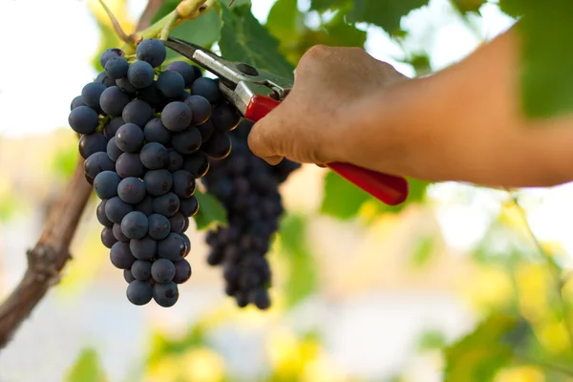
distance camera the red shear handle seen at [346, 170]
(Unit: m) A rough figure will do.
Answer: about 0.63 meters
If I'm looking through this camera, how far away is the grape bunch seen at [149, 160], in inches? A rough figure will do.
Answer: about 26 inches
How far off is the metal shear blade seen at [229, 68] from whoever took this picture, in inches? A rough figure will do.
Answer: about 28 inches
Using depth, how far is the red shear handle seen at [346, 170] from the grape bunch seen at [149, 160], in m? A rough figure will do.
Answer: about 0.13 meters
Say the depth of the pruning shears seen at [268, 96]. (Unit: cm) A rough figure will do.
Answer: about 68 centimeters
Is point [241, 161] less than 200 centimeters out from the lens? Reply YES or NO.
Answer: YES
